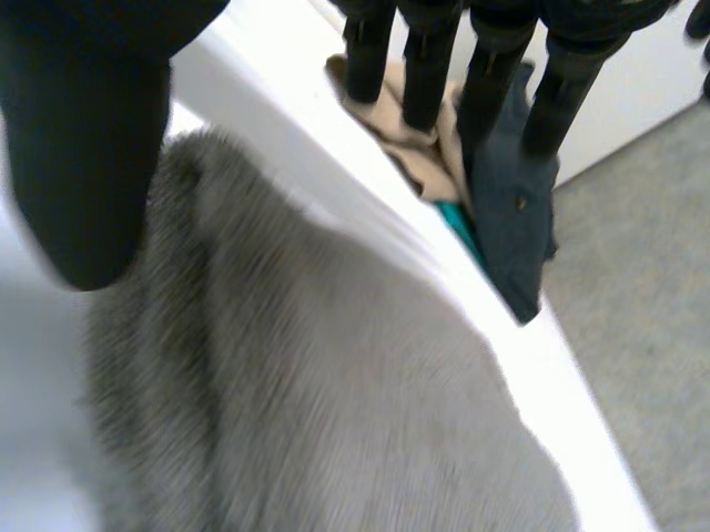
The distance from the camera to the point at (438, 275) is 40.4cm.
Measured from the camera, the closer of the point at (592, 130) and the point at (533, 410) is the point at (533, 410).
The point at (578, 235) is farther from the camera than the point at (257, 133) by 48.9cm.
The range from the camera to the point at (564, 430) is 44.6cm.
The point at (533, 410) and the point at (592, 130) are 61.0cm apart.
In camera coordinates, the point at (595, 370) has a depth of 67.0cm.
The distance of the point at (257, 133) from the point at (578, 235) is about 68.5cm.
